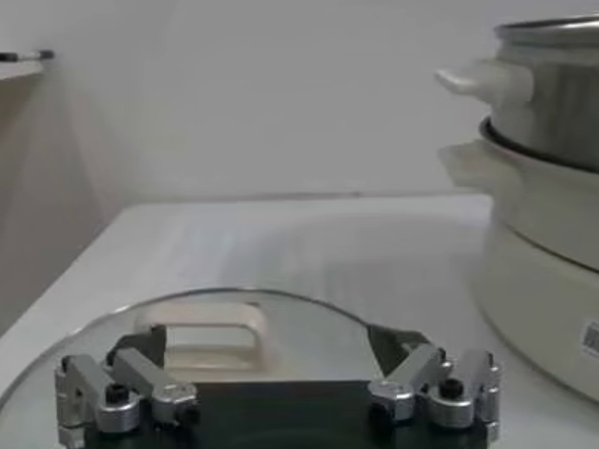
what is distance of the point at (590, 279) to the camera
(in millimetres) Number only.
299
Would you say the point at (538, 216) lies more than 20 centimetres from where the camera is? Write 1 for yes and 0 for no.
1
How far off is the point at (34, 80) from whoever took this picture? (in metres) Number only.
0.653
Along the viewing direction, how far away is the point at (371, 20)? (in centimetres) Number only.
62.1
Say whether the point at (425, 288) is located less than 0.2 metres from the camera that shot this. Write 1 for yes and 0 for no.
0
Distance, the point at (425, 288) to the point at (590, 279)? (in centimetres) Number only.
18.0
